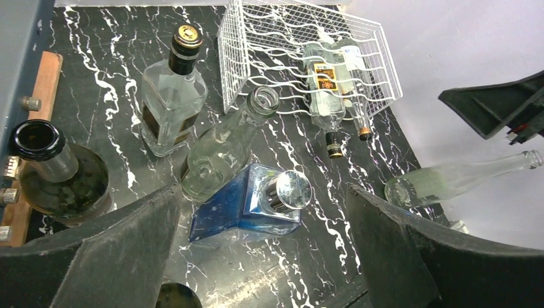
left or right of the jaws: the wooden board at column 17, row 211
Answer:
Left
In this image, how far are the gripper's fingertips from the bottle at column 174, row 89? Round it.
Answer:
Around 23 cm
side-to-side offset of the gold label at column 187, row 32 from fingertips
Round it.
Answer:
Left by 8 cm
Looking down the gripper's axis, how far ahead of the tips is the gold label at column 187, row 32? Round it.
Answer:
Around 19 cm
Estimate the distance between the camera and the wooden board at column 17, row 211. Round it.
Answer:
Around 38 cm
